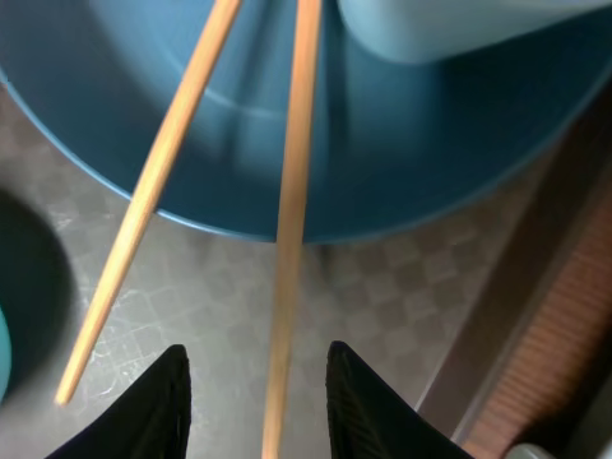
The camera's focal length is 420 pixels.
How much more must the gripper move forward for its fingers to be level with the blue plate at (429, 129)? Answer: Approximately 71 millimetres.
Is the wooden chopstick at (157, 167) right of the gripper or left of it? Answer: Left.
What forward distance along the gripper's axis separates the fingertips from the wooden chopstick at (157, 167)? Answer: Approximately 40 millimetres.
which direction should the robot hand go, and how much, to face the blue plate straight on Answer: Right 61 millimetres; up 43 millimetres.
Which way, up or down in its own camera frame, should the end effector shift to point directly at the wooden chopstick at (157, 167)? Answer: Up.
